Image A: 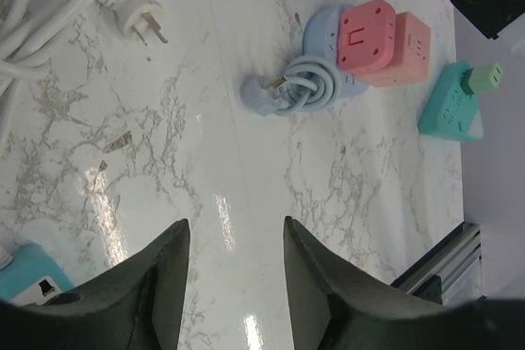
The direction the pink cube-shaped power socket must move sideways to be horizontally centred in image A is left.
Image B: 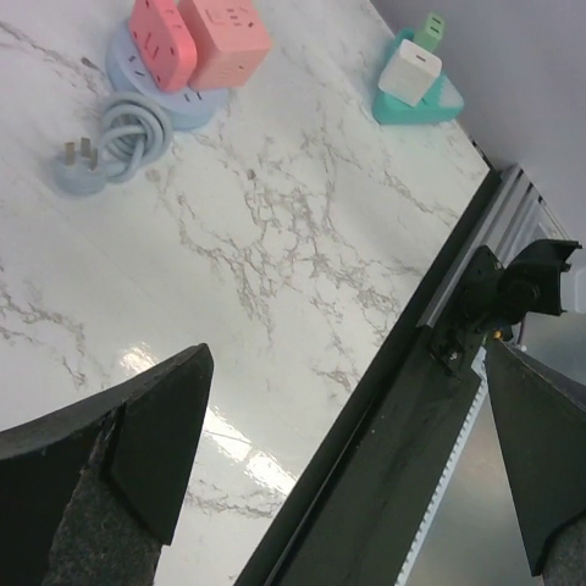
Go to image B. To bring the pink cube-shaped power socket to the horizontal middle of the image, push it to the right.
